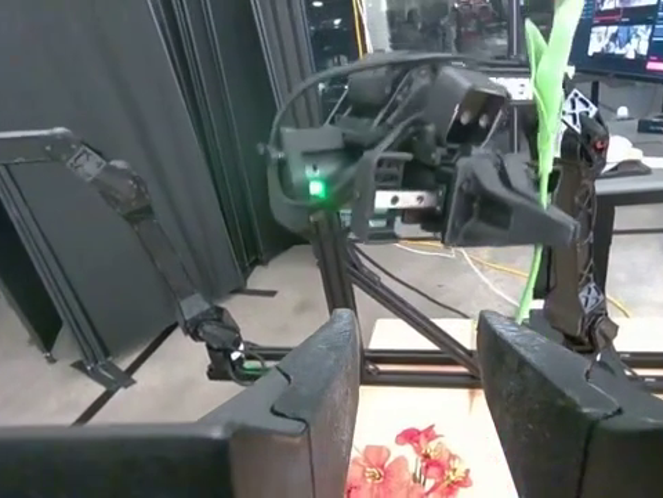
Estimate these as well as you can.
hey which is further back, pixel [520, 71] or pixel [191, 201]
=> Pixel [191, 201]
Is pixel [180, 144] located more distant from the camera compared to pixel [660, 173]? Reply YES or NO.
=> YES
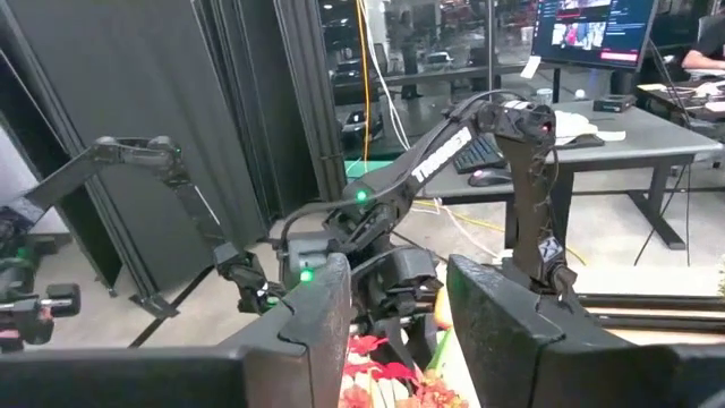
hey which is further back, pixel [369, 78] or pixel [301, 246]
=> Pixel [369, 78]
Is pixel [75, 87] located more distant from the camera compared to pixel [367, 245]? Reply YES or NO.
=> YES
